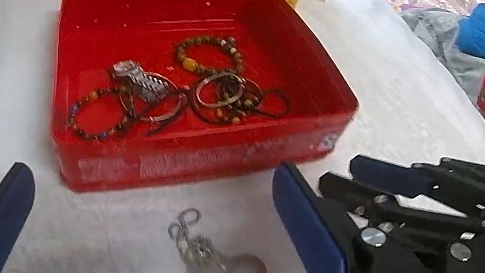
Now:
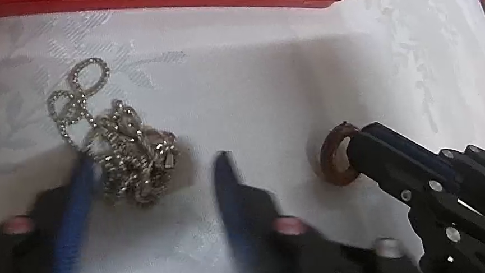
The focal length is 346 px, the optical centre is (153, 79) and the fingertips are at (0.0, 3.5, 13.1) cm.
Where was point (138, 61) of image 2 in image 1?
[215, 207]
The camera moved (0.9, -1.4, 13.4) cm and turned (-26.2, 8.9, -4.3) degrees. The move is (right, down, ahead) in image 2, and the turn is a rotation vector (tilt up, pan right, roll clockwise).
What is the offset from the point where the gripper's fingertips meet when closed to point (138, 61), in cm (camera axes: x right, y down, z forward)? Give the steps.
In image 1: (215, 207)
Lens distortion: too large to triangulate
Estimated depth ≈ 14.6 cm
Right of the camera = (x - centre x) · depth / focal length = (138 - 153) · 14.6 / 346 = -0.6 cm
Down from the camera = (y - centre y) · depth / focal length = (61 - 79) · 14.6 / 346 = -0.8 cm
Offset = (right, down, depth) - fingertips = (-0.6, -0.8, 14.6) - (0.0, 3.5, 13.1) = (-0.6, -4.3, 1.5) cm
If I closed now, would that point be between the fingertips? no
